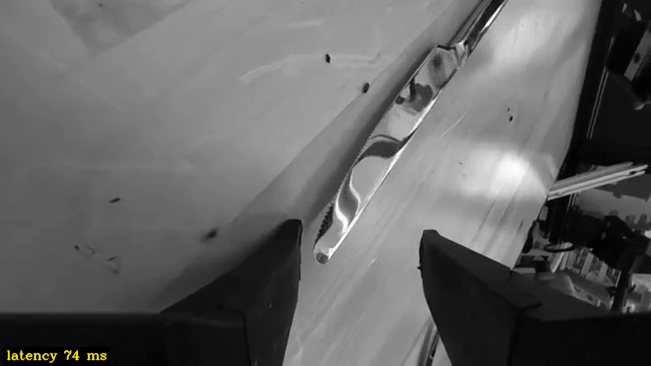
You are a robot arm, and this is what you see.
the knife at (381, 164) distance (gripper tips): 31 mm.
